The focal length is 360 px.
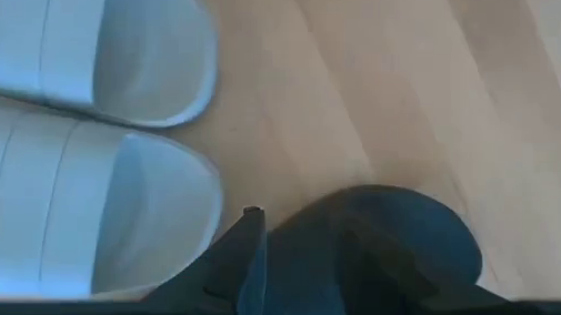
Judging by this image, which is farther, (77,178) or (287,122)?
(287,122)

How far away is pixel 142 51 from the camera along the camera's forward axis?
21.7cm

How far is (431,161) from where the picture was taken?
0.244m

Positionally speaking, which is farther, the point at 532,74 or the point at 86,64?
the point at 532,74

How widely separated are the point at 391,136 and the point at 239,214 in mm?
113

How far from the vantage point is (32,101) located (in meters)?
0.196

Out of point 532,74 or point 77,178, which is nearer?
point 77,178

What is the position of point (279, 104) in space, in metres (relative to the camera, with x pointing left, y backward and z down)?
(0.001, -0.238, -0.034)

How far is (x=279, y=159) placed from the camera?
0.780 ft

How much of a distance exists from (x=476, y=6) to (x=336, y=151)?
0.135 m

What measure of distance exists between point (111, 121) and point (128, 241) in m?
0.072

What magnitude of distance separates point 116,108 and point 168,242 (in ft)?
0.280

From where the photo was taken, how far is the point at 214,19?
9.23 inches

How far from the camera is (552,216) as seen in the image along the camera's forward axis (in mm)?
249

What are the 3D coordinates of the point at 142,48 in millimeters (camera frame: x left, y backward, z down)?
(83, -217, -66)

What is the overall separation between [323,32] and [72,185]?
17.6 centimetres

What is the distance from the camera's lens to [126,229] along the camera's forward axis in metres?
0.209

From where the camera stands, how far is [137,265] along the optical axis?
20.9 cm

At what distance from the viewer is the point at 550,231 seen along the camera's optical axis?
249 mm

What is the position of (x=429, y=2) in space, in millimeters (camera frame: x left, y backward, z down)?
(-99, -243, -103)
